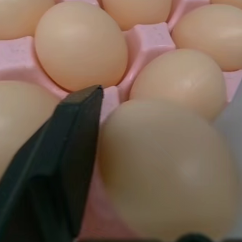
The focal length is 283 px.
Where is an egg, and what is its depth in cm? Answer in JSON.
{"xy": [169, 168], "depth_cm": 7.8}
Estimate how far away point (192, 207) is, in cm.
7.6
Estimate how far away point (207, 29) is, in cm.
13.4
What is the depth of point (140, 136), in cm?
8.4
